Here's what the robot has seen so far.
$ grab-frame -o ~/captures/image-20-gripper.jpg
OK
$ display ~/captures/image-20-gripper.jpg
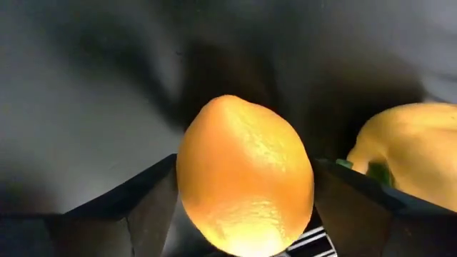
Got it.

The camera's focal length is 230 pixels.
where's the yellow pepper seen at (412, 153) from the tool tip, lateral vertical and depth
right by 7.5 cm / up by 0.8 cm / back by 0.0 cm
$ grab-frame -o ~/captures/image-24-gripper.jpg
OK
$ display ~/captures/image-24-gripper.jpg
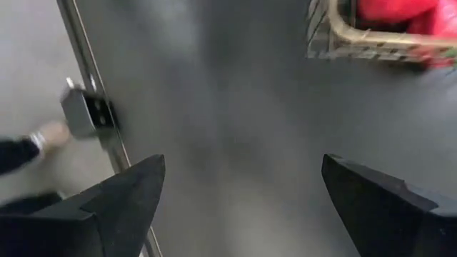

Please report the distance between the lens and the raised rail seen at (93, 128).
24.8 cm
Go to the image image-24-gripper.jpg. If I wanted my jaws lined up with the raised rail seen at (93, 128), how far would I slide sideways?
left by 15.4 cm
